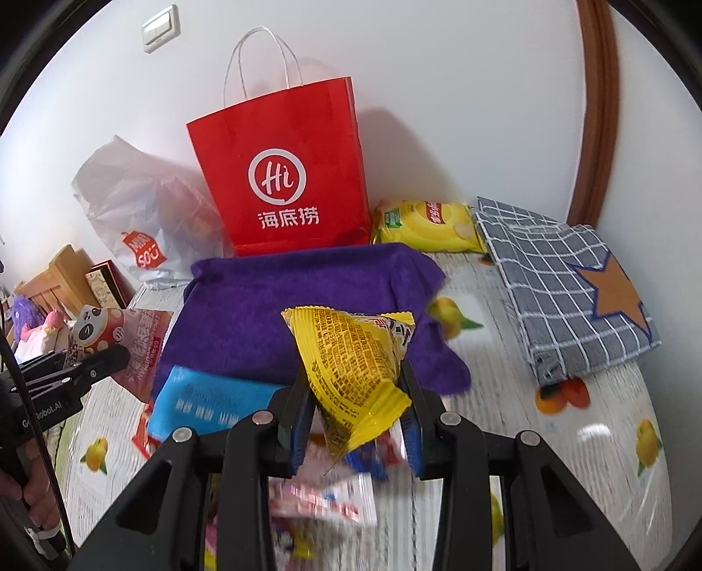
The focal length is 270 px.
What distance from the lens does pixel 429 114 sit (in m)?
0.360

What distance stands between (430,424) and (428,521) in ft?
0.610

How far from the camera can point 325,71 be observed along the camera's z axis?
314 millimetres

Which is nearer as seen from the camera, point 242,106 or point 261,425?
point 261,425

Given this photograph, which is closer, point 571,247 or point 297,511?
point 297,511

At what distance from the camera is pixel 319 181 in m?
0.327

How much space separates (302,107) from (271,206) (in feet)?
0.497

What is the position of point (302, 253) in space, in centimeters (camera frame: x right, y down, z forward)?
(-8.2, -6.8, 39.6)

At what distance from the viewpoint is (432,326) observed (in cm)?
27.7

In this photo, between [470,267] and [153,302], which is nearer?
[470,267]

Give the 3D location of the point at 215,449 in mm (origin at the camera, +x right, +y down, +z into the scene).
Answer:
(-42, 45, 63)

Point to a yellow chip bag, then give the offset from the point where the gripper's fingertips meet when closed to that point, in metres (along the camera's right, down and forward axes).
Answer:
[425, 226], offset (0.106, -0.149, 0.274)

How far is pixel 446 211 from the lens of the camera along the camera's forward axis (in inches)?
16.56

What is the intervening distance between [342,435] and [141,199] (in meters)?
0.437

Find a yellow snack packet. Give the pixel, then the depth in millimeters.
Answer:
(351, 364), 90 millimeters

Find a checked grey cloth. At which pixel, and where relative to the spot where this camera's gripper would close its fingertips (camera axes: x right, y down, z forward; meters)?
(561, 285), offset (0.296, -0.055, 0.181)

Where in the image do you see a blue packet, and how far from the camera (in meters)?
[210,402], 0.210 meters

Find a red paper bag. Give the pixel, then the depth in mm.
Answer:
[284, 176], 324 mm

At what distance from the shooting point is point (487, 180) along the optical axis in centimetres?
43.3

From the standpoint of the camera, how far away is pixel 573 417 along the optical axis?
0.201m

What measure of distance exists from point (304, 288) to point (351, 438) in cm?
32.0

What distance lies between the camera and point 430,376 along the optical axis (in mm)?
248
